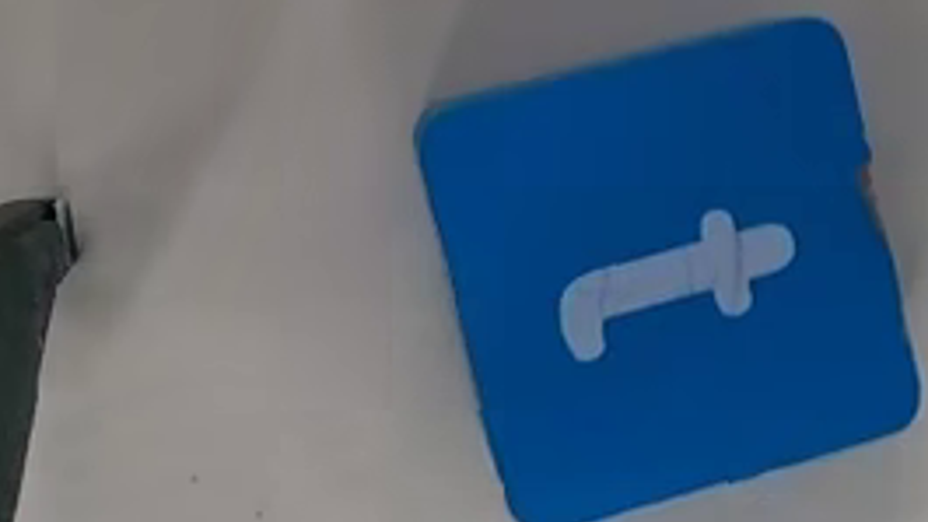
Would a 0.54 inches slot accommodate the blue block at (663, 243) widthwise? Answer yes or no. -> no
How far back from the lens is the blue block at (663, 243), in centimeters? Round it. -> 10
